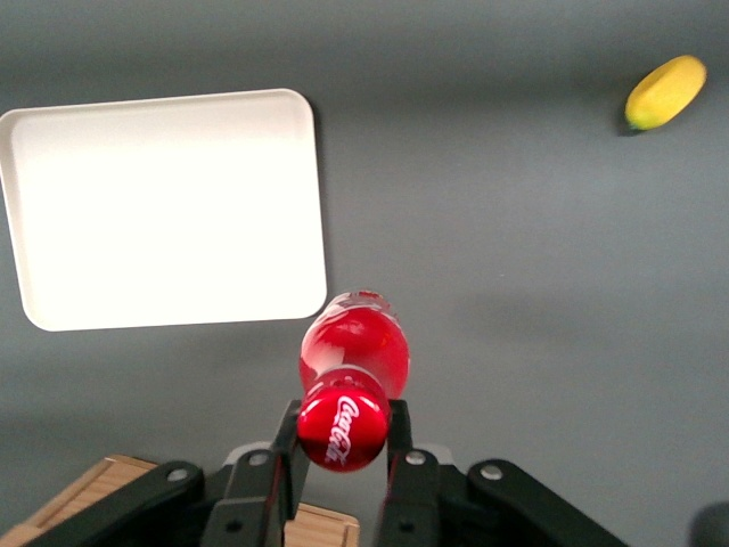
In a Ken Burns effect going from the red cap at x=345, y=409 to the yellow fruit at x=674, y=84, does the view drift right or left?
Right
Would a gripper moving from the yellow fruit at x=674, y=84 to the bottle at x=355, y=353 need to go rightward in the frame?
No
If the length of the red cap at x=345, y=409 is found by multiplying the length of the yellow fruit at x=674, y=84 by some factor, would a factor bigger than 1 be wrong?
Yes
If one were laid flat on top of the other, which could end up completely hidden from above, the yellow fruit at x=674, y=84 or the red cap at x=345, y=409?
The red cap
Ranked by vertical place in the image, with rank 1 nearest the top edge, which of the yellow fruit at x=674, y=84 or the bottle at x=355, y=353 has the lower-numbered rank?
The yellow fruit
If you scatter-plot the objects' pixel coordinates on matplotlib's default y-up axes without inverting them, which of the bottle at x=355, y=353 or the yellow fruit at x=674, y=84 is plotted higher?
The bottle
